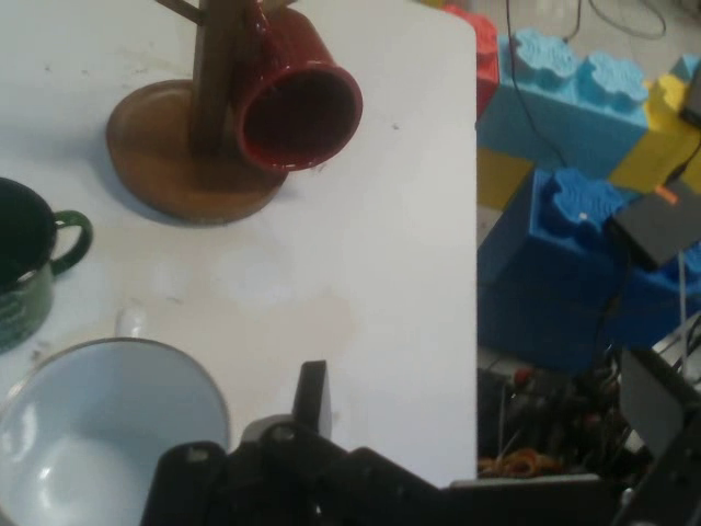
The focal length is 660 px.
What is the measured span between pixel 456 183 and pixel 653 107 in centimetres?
81.1

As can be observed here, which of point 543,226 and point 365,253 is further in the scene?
point 543,226

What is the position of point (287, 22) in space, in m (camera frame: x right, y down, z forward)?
(-0.048, -0.180, 0.500)

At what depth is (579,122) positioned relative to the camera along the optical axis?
1.236m

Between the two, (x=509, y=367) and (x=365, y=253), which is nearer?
(x=365, y=253)

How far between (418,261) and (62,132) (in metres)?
0.309

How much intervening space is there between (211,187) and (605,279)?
2.321 ft

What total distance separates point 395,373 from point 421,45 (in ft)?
1.373

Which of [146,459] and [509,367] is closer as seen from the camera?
[146,459]

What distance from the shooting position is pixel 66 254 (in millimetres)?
460

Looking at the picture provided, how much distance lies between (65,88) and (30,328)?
0.242 metres

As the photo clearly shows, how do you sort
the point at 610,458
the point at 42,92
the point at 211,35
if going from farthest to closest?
1. the point at 610,458
2. the point at 42,92
3. the point at 211,35

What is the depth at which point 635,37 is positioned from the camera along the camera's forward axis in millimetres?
2104

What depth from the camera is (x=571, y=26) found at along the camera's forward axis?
2.031 m

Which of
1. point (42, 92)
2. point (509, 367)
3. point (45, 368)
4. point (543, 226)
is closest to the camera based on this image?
point (45, 368)

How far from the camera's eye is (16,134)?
1.721 feet

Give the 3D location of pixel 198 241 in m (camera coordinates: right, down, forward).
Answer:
(-0.118, -0.016, 0.511)

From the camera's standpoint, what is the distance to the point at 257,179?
54.4cm

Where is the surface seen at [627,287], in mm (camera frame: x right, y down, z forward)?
(416, 39, 1007)

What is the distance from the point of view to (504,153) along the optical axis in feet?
4.339

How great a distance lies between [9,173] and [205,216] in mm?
147

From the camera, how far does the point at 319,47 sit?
488 mm

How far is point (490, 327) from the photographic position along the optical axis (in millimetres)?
1178
